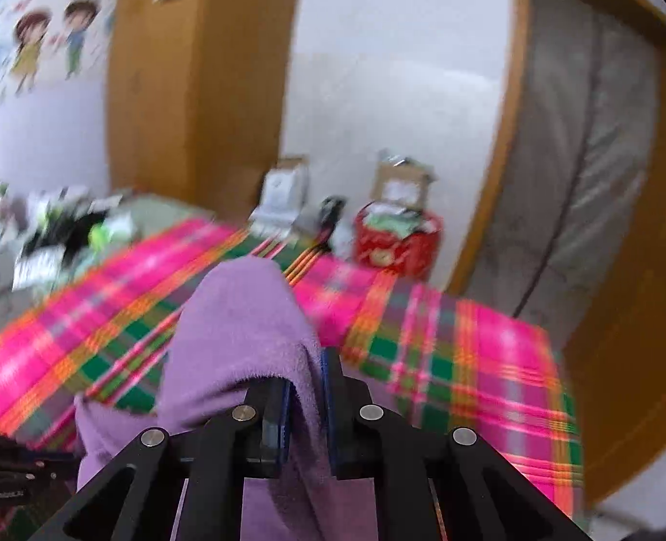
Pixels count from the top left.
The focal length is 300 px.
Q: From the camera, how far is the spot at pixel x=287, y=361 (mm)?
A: 103
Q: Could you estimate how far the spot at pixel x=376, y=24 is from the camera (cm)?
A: 92.0
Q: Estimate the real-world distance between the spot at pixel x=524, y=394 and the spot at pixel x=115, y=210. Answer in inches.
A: 47.5
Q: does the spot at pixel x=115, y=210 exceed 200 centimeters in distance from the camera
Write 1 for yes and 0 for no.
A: 0
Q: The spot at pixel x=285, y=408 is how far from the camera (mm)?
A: 81
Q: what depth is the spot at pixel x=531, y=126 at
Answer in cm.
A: 101.1
